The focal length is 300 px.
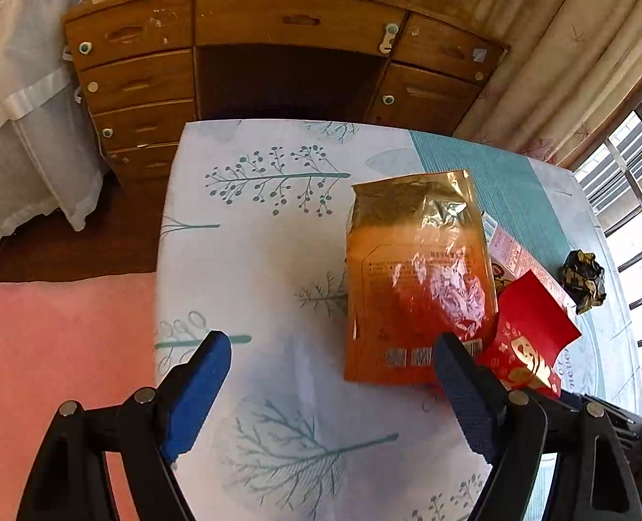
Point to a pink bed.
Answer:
[38, 364]

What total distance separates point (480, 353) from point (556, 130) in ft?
2.319

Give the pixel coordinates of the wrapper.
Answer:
[583, 275]

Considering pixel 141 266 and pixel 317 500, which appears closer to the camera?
pixel 317 500

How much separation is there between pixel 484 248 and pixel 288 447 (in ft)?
0.614

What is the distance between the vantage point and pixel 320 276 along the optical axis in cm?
22.0

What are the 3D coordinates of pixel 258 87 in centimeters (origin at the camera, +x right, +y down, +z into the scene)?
(-16.6, -44.8, 67.2)

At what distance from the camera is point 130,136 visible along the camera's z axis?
2.298ft

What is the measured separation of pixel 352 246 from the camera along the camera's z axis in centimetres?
18.6

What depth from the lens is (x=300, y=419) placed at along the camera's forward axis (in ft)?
0.571

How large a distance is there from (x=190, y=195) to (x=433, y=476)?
294 millimetres

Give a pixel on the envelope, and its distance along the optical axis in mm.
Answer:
[527,341], 168 mm

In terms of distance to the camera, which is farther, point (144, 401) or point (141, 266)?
point (141, 266)

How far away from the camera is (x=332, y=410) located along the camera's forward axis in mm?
180

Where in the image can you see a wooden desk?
[281, 41]

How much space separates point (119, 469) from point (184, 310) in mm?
240

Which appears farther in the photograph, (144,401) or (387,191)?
(387,191)

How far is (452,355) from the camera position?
0.091m

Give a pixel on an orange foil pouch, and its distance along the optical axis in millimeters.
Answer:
(419, 283), 174 millimeters

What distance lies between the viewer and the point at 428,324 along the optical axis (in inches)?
6.86

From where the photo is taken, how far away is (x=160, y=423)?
63mm

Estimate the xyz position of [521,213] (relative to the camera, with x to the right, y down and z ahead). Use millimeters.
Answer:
(247, -57, 305)
